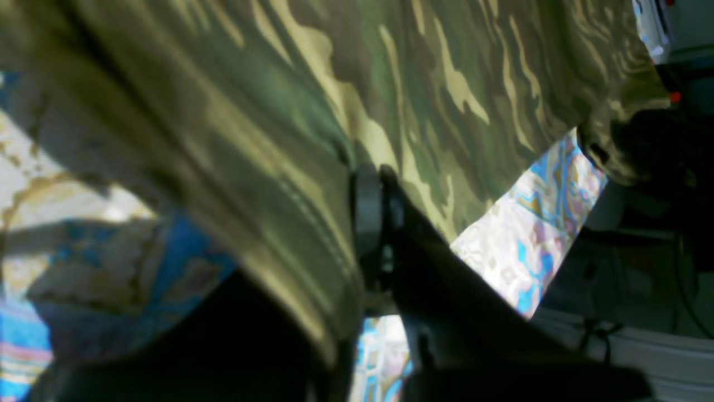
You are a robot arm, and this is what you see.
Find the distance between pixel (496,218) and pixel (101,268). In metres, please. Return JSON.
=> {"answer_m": 0.185}
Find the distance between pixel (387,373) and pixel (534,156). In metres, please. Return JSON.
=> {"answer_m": 0.183}
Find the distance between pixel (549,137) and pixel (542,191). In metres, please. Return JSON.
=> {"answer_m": 0.046}
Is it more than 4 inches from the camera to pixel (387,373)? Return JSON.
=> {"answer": true}
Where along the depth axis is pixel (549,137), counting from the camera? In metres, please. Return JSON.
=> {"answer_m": 0.238}
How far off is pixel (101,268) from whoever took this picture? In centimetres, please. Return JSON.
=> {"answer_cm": 7.4}
